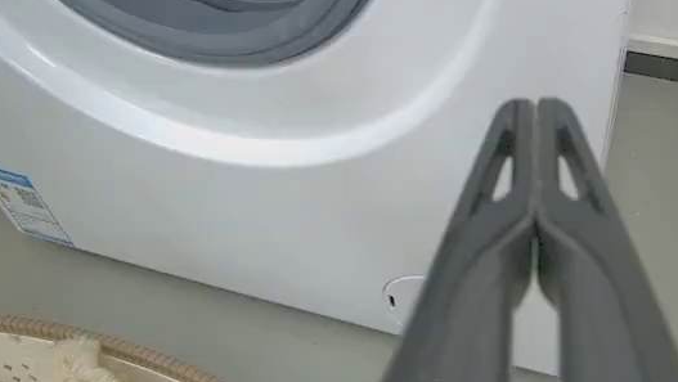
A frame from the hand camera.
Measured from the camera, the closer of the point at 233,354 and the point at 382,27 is the point at 382,27.
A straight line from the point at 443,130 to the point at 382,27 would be 8 centimeters long.
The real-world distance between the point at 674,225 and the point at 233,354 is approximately 50 centimeters.
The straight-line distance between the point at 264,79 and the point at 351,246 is 16 centimeters.
